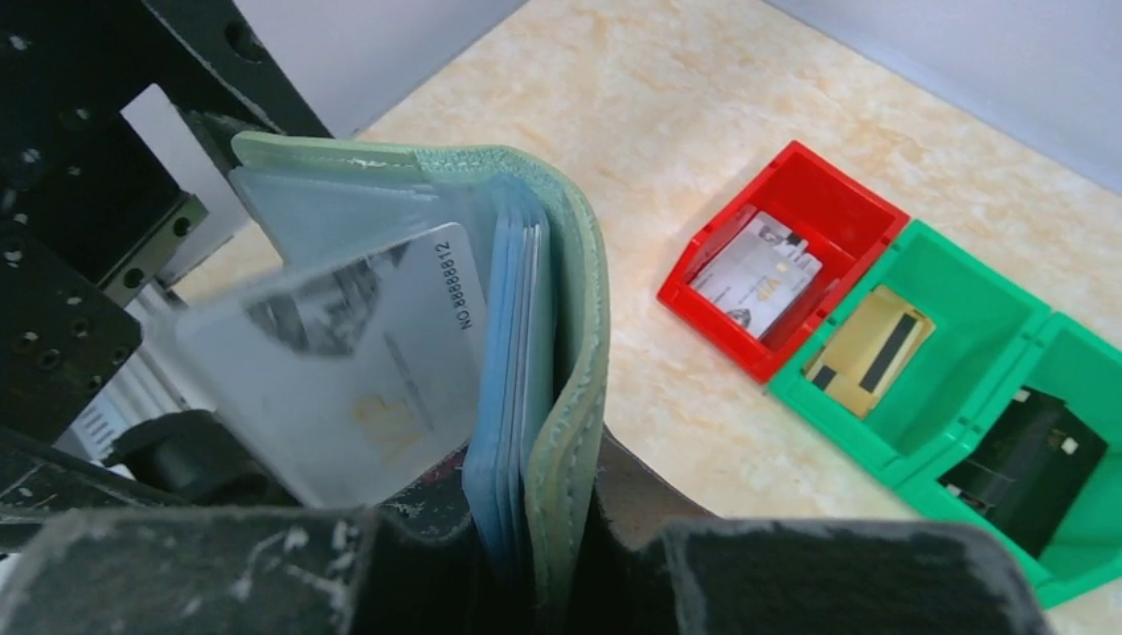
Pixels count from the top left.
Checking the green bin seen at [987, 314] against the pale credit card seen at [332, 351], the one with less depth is the pale credit card.
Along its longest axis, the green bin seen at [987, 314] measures 18.2 cm.
